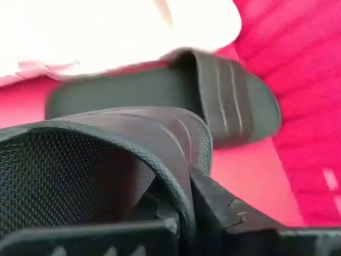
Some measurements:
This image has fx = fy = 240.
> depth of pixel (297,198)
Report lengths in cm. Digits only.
32.6
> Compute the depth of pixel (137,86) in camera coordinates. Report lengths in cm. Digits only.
25.8
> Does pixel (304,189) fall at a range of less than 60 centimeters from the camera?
yes
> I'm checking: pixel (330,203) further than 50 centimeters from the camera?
no
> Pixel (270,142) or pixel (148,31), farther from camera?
pixel (270,142)
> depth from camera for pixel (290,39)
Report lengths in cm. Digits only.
27.5
